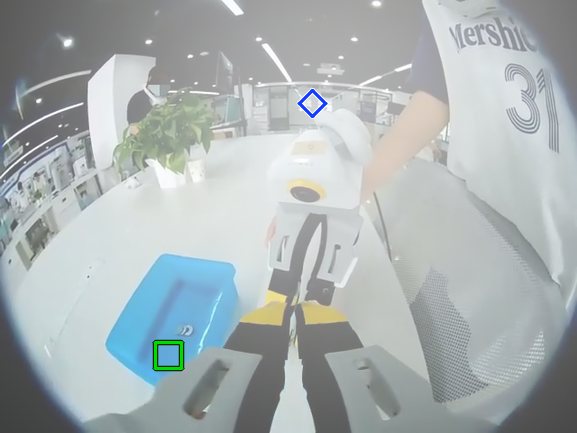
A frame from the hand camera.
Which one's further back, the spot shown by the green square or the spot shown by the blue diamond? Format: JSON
{"value": "spot shown by the blue diamond"}

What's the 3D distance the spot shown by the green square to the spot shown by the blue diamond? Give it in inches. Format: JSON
{"value_in": 230.3}

